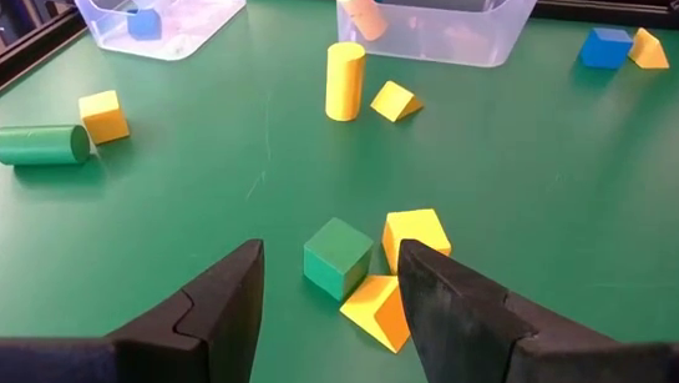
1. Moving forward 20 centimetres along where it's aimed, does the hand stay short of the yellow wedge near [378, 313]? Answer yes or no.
No
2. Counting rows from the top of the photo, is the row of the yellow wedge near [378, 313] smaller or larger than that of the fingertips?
The row number is larger for the yellow wedge near [378, 313].
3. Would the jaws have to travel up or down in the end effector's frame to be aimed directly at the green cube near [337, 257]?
In gripper coordinates, the vertical direction toward the green cube near [337, 257] is down.
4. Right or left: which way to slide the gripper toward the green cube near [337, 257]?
Right, as far as I can tell.
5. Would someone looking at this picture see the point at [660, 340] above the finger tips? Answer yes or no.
No.
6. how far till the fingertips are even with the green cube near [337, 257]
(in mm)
Approximately 102 millimetres.
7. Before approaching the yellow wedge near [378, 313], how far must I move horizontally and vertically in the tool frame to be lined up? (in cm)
Move the gripper 3.2 centimetres right and 8.0 centimetres down.
